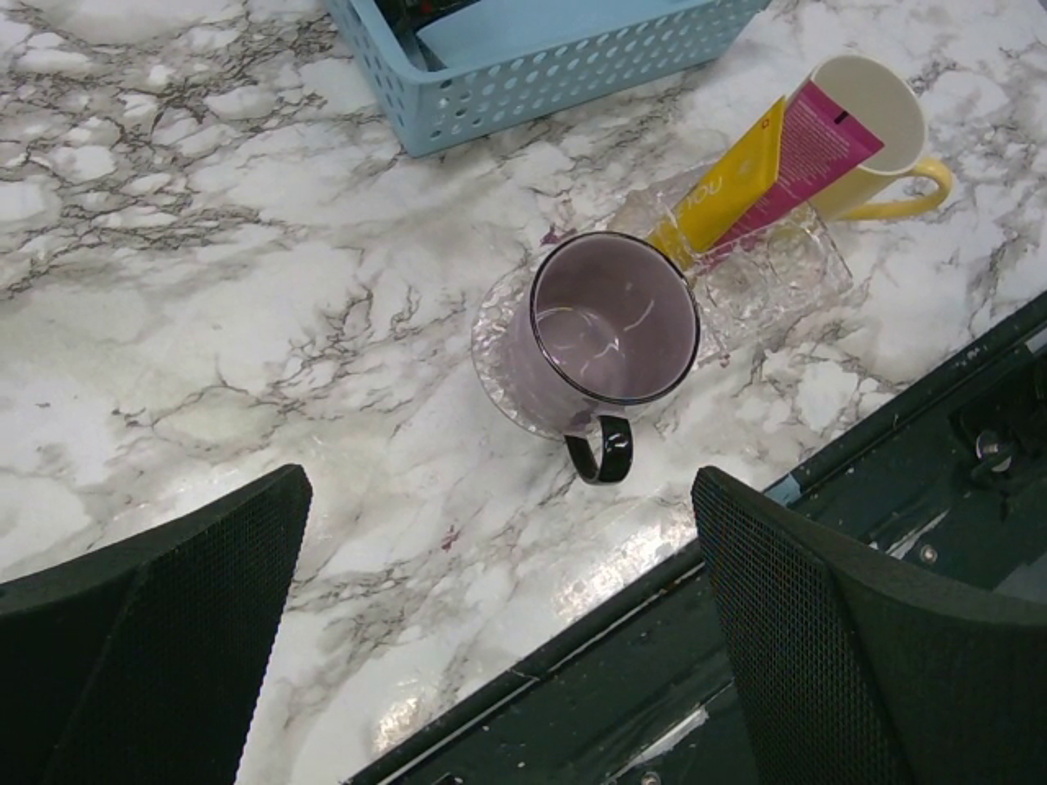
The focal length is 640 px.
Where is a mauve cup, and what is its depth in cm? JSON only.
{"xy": [606, 331], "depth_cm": 38.9}
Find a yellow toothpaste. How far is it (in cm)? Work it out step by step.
Pixel: (743, 175)
Endpoints: (666, 254), (780, 137)
Span in the image = √((780 - 666)² + (254 - 137)²) = 163 px
Actual span ≈ 8.1 cm
Distance = focal length · actual span / span in the image = 640 · 8.1 / 163 = 31.8 cm
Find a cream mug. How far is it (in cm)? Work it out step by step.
Pixel: (859, 82)
Endpoints: (879, 62), (881, 217)
Span in the image = √((881 - 879)² + (217 - 62)²) = 155 px
Actual span ≈ 9.4 cm
Distance = focal length · actual span / span in the image = 640 · 9.4 / 155 = 38.8 cm
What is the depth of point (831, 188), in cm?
37.4
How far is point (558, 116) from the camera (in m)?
0.440
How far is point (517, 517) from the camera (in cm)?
36.7
